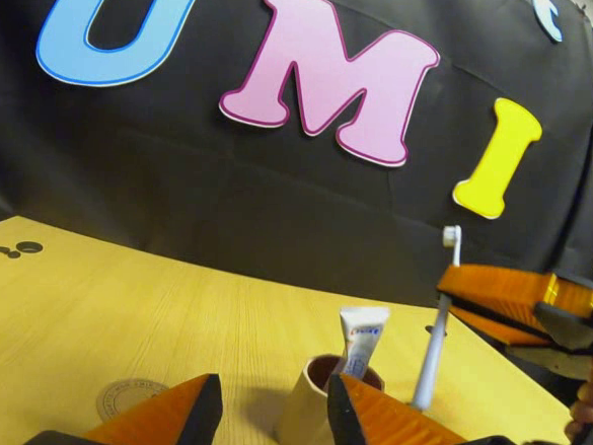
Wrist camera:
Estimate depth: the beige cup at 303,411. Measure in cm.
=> 24.0
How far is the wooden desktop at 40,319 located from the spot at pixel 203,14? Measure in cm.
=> 57.9
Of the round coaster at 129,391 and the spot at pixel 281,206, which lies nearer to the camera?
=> round coaster at 129,391
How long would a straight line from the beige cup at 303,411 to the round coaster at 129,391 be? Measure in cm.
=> 18.1
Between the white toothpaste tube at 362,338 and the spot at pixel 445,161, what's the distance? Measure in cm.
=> 49.2
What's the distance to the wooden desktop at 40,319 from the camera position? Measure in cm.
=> 29.7
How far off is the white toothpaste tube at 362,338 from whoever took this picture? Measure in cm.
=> 26.1
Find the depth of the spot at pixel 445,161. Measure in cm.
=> 60.2
